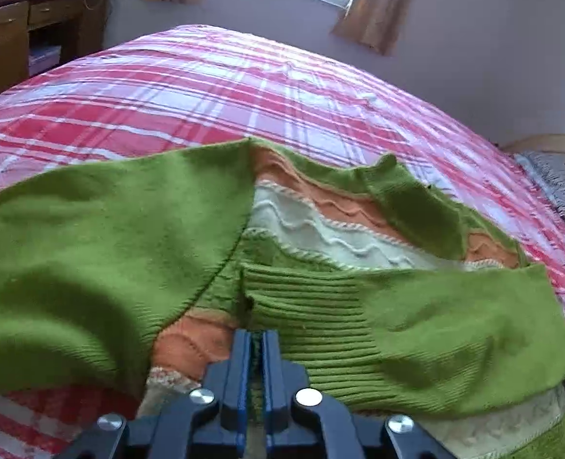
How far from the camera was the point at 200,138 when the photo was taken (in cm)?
22.6

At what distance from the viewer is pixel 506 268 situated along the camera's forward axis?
0.744 ft

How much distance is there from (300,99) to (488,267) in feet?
1.074

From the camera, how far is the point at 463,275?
7.64 inches

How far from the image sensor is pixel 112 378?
78 millimetres

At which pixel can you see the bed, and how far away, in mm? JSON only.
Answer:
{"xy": [177, 92], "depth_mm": 288}

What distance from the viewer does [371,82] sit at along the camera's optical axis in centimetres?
84.3

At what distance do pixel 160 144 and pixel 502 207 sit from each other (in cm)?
52.3

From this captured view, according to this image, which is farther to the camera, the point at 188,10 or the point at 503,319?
the point at 188,10

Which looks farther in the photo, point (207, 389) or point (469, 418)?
point (469, 418)

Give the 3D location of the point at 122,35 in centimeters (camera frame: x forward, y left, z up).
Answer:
(149.7, 102.8, 137.6)

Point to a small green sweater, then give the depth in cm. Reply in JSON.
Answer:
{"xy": [313, 233], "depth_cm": 17.1}

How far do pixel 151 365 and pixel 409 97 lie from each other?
1.182 meters

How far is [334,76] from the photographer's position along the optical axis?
0.657m

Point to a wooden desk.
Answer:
(11, 38)

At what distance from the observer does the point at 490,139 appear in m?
1.875

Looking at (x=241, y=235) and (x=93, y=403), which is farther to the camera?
(x=241, y=235)

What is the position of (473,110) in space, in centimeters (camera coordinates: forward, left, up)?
(176.8, -143.6, 92.7)

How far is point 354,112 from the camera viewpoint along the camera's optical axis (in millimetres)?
441
